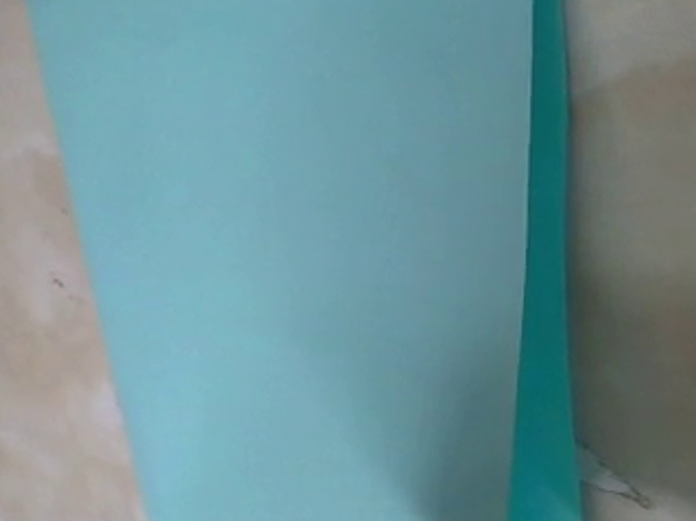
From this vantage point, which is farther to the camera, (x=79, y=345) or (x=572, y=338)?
(x=79, y=345)

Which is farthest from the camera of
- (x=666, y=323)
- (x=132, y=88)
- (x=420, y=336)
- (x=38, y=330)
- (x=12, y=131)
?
(x=38, y=330)

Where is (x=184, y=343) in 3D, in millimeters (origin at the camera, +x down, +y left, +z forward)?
(14, 28, 152)

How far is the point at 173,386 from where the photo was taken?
16.0cm

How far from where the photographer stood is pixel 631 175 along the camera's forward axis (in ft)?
0.290

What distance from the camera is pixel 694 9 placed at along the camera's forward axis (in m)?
0.079

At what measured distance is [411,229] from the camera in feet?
0.361

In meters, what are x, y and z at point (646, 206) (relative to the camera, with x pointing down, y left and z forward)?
(-0.006, -0.032, 0.088)

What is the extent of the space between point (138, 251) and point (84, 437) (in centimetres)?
5.8

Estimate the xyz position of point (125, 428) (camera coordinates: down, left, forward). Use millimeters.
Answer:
(34, 45, 177)

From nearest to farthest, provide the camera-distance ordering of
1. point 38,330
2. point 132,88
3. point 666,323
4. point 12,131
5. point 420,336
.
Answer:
point 666,323
point 420,336
point 132,88
point 12,131
point 38,330

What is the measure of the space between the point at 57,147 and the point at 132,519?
3.23 inches

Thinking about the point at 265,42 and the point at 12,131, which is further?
the point at 12,131

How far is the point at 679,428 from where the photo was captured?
9.4 centimetres

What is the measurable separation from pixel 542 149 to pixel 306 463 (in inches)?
2.79

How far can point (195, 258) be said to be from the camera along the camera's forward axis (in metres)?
0.142

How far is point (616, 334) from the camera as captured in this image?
0.314 feet

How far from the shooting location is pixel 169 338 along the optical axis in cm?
15.5

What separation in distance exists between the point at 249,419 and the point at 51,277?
5.7 centimetres

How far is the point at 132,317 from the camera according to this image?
0.161m

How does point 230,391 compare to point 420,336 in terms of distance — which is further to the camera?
point 230,391

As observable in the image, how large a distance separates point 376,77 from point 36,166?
3.42 inches

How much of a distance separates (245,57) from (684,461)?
77 mm
